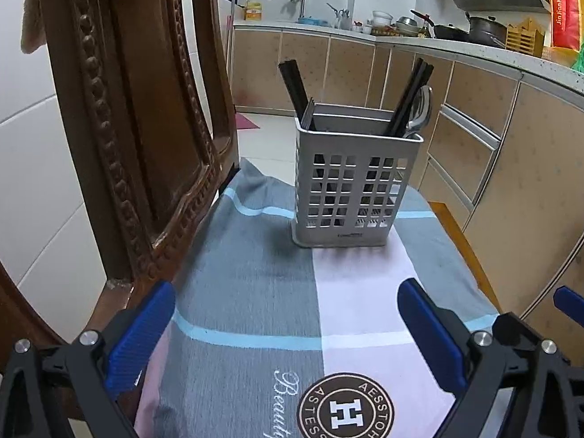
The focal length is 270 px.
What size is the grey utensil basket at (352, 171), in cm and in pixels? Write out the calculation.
Real size ≈ 18.2 cm
Edge pixels: (354, 246), (361, 108)
Size in the image = sqrt((361 - 354)^2 + (246 - 108)^2) = 138 px
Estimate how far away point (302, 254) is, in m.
0.341
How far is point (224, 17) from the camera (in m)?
1.510
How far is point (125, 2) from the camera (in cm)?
13.2
